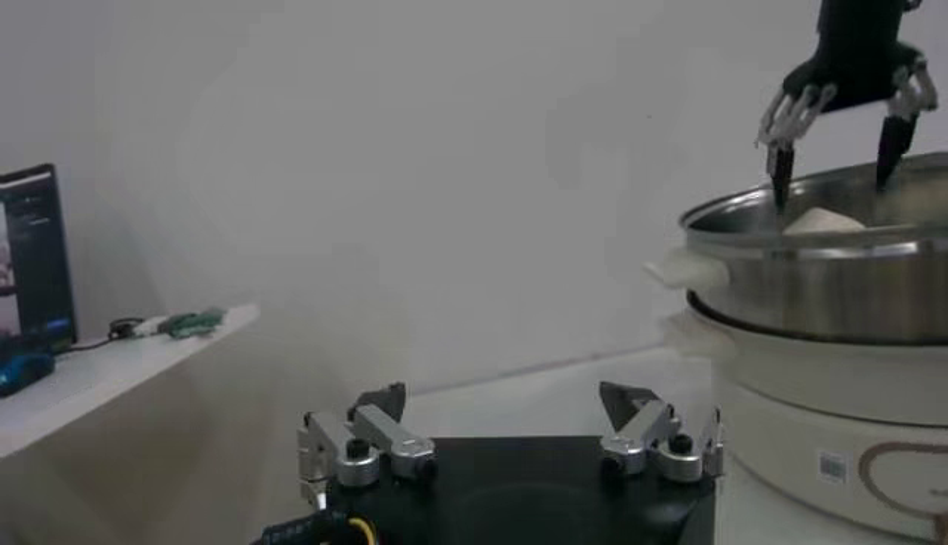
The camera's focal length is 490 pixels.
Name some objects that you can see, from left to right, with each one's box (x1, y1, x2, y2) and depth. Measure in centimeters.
1. black computer monitor: [0, 164, 77, 357]; 64.9 cm
2. blue computer mouse: [0, 354, 55, 397]; 46.7 cm
3. stainless steel steamer pot: [647, 153, 948, 345]; 28.7 cm
4. white electric cooker: [649, 154, 948, 541]; 31.5 cm

